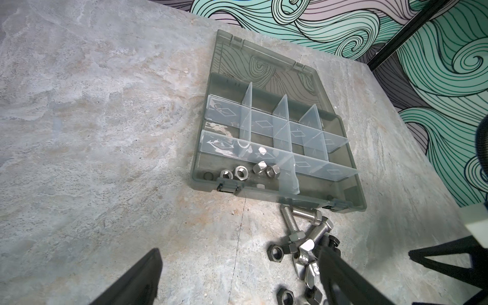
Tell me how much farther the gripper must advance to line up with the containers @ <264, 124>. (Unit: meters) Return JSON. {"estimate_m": 0.244}
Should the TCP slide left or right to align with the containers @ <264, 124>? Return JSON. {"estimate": "right"}
